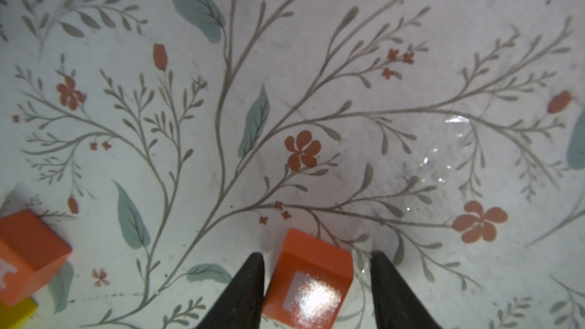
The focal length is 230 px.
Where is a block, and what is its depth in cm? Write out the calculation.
Position in the image: (310, 282)
Edge pixels: (274, 270), (343, 299)
Size in the image = sqrt((343 - 274)^2 + (299 - 270)^2) = 75 px
Actual size: about 2.9 cm
Depth = focal length * actual size / size in the image = 230 * 2.9 / 75 = 8.9 cm
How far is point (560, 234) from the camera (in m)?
0.088
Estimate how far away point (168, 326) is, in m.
0.118
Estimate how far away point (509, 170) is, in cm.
8.6
